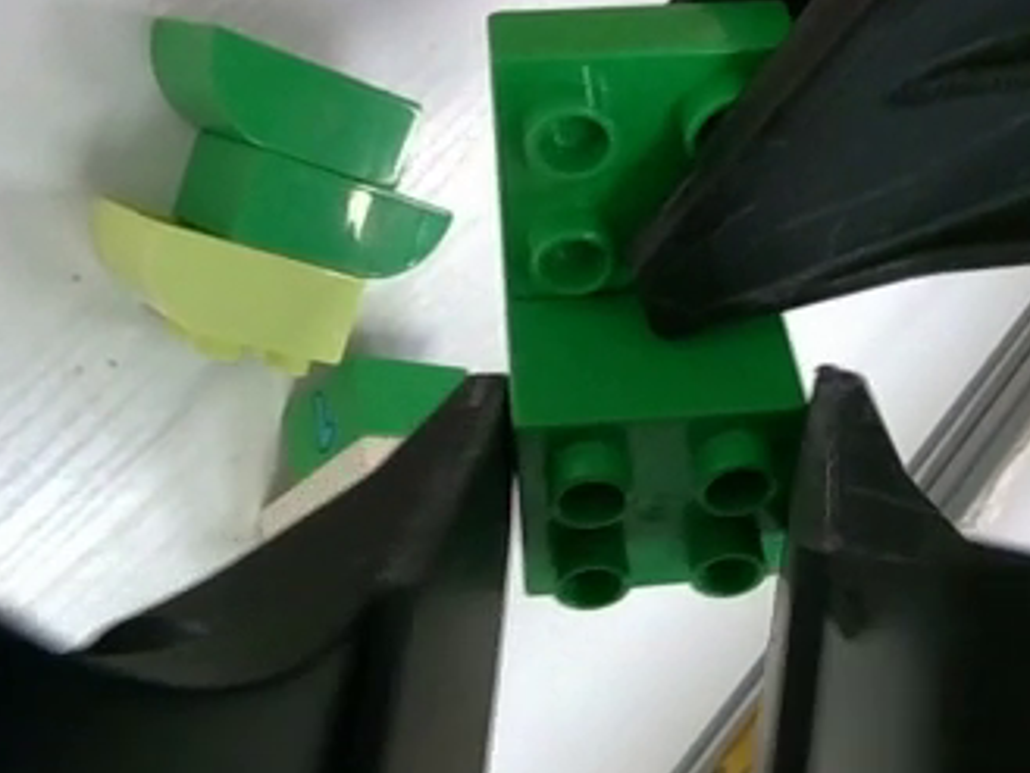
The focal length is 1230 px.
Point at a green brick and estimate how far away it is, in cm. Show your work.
Pixel: (280, 204)
Opposite edges: (186, 175), (427, 254)
Apparent size = sqrt((427 - 186)^2 + (254 - 175)^2) = 254 px
Real size: about 5.2 cm
Depth = focal length * real size / apparent size = 1230 * 5.2 / 254 = 25.2 cm
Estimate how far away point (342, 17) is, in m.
0.276
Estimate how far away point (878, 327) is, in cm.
43.2
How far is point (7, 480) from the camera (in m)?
0.248
